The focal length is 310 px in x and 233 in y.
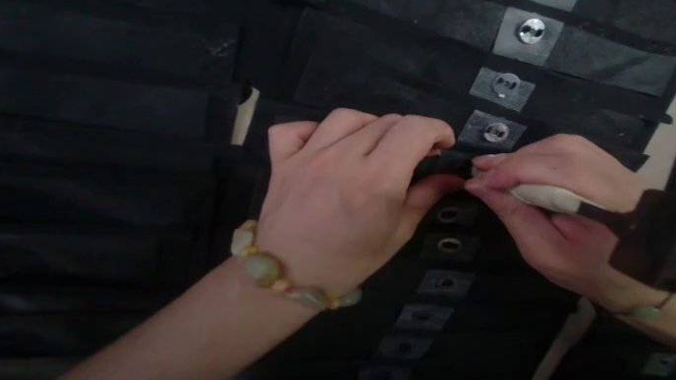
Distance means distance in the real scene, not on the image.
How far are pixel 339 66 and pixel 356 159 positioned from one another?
75 millimetres

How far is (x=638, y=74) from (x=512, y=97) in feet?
0.32

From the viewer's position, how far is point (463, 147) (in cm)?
18.7

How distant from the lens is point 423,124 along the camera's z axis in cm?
13.4

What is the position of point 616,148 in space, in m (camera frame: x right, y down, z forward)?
(0.198, -0.035, 0.185)

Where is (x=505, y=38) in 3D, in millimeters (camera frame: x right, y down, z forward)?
(94, -114, 147)

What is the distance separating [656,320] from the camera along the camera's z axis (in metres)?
0.14

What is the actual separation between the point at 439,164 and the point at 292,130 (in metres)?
0.09

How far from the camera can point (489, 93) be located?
0.544 feet

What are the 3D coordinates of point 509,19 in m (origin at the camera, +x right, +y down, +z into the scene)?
(0.094, -0.127, 0.141)

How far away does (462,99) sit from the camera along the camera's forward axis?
0.17 meters

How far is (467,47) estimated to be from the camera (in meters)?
0.15

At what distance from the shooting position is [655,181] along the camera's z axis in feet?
0.66

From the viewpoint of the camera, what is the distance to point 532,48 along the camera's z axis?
150mm

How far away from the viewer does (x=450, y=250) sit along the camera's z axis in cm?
22.5

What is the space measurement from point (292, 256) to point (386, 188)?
5.7cm

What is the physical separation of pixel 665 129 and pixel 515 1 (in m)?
0.17

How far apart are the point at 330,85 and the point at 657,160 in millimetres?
255
